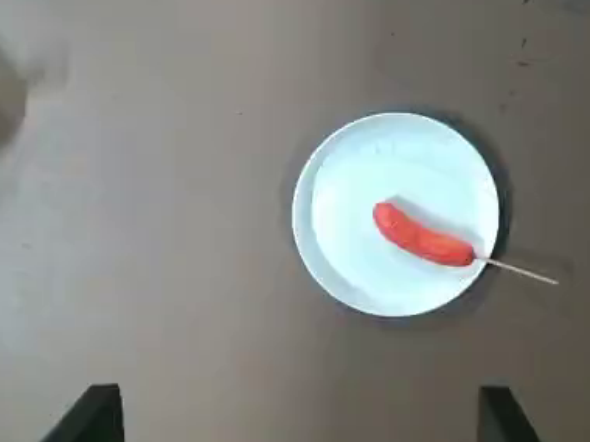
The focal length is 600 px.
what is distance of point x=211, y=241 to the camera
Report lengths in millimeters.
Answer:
572
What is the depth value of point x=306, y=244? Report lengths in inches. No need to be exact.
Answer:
22
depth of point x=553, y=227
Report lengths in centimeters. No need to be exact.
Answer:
54
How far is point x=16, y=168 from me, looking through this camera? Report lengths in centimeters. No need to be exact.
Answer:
58
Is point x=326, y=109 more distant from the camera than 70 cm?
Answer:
no
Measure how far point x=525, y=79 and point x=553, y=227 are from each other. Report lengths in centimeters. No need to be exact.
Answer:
14
